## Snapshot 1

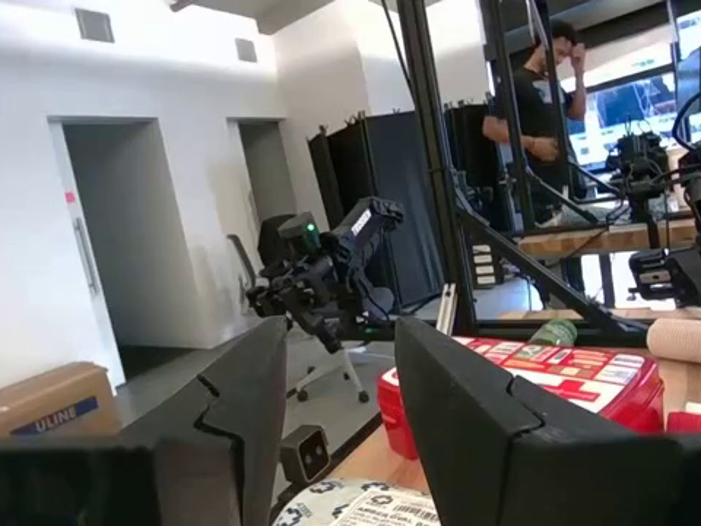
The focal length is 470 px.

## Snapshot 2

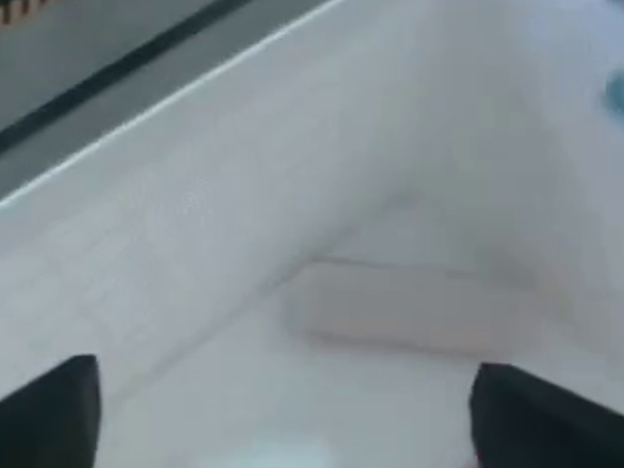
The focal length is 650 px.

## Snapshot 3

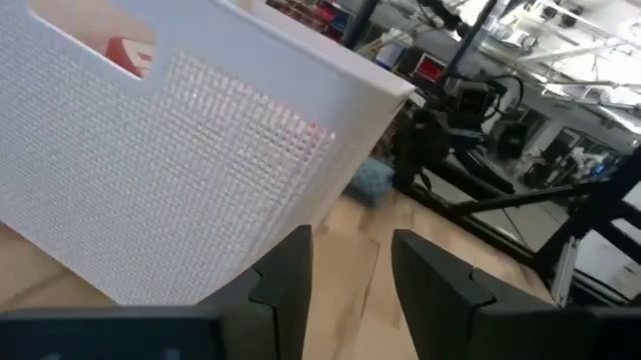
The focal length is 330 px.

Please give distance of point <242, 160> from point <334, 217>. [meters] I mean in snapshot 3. Somewhere around 0.28 m.
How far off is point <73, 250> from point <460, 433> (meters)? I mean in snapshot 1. My estimate is 3.48 m.
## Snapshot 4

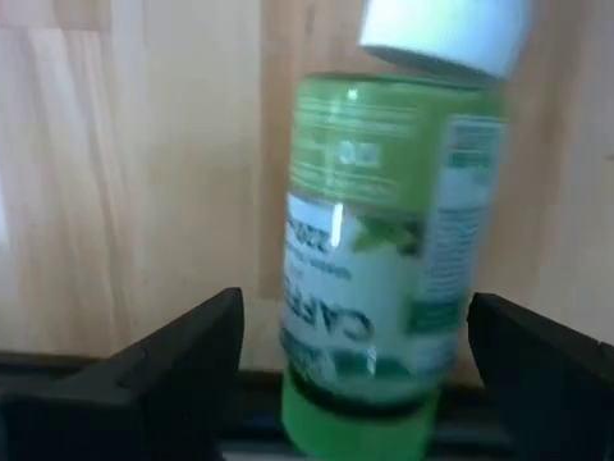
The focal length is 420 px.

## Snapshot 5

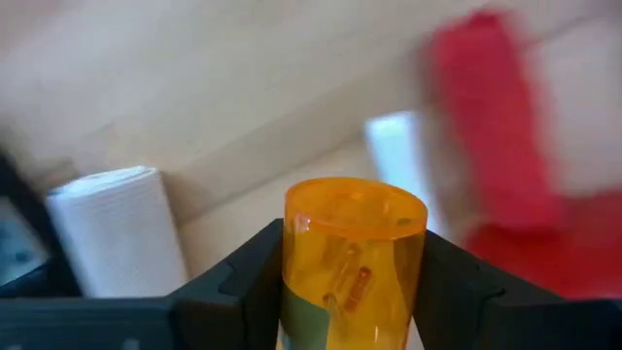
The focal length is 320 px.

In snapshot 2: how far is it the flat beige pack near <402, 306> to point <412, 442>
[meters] 0.09 m
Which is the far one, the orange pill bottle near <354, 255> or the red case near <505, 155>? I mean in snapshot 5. The red case is more distant.
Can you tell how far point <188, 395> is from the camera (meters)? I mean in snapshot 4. Point <188, 395> sits about 0.07 m away.
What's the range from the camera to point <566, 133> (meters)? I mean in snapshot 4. Its depth is about 0.12 m.
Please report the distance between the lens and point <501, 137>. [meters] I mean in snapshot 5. 0.20 m from the camera.
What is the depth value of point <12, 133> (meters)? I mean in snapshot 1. 2.77 m from the camera.
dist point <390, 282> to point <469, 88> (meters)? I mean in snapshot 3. roughly 0.36 m
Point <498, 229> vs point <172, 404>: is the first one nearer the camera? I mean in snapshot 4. No
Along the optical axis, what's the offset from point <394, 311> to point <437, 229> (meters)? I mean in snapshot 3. It's 0.21 m farther away.
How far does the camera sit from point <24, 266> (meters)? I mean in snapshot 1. Roughly 2.76 m from the viewpoint.
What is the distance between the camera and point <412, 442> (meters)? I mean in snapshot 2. Close to 0.43 m.
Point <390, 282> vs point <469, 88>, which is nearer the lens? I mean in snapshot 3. Point <390, 282> is the nearer one.
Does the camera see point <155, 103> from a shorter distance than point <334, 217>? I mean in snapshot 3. Yes
